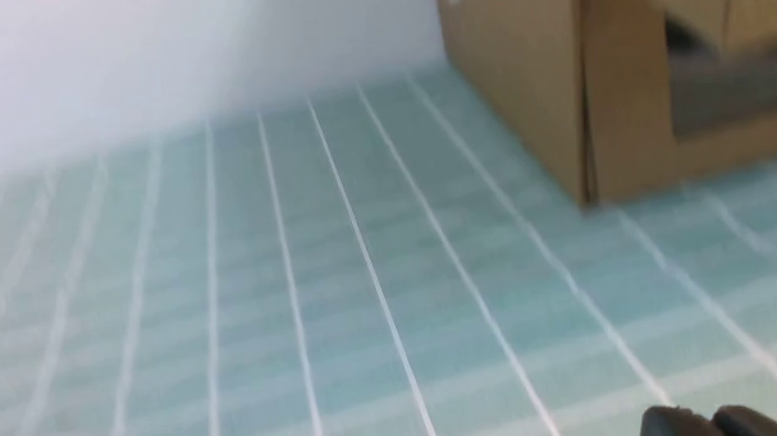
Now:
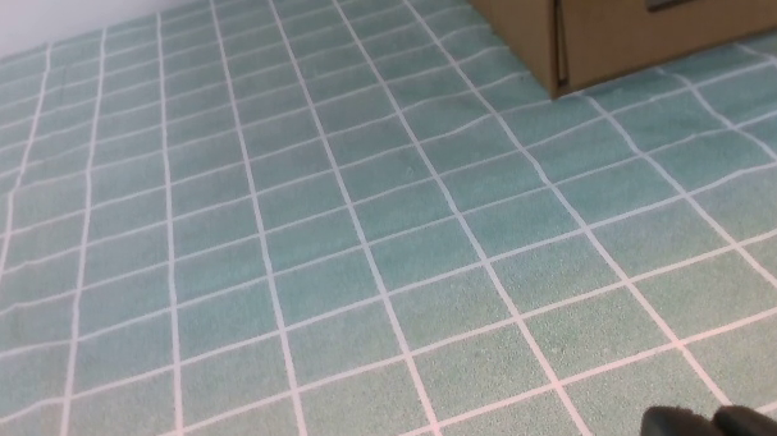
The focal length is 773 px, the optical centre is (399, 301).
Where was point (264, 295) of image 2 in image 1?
[301, 394]
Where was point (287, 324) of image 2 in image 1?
[323, 422]
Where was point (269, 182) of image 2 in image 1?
[310, 286]
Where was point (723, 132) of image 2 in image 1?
[750, 250]
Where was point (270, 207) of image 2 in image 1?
[311, 313]
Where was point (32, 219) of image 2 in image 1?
[83, 315]
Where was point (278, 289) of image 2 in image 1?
[315, 389]
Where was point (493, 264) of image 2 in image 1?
[525, 369]
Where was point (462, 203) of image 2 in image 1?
[495, 310]
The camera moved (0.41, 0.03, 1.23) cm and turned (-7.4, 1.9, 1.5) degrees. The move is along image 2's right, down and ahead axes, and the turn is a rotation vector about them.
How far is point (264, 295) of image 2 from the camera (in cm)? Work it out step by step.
In image 1: (301, 394)
Lens distortion: small
Corrected for the turn = (301, 394) rotated by (7.4, -1.9, -1.5) degrees = (277, 297)
Disparity in x = 277 − 264 = 13 px
Pixels from centre = 277 − 399 = -122 px
Depth = (focal length × move right − pixels from centre × move ahead) ÷ disparity = (773 × 0.41 − (-122) × 1.23) ÷ 13 = (316.93 − (-150.06)) ÷ 13 = 466.99 ÷ 13 = 35.9 cm
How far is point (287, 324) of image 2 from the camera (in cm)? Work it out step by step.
In image 1: (323, 422)
Lens distortion: small
Corrected for the turn = (323, 422) rotated by (7.4, -1.9, -1.5) degrees = (300, 324)
Disparity in x = 300 − 287 = 13 px
Pixels from centre = 300 − 399 = -99 px
Depth = (focal length × move right − pixels from centre × move ahead) ÷ disparity = (773 × 0.41 − (-99) × 1.23) ÷ 13 = (316.93 − (-121.77)) ÷ 13 = 438.7 ÷ 13 = 33.7 cm
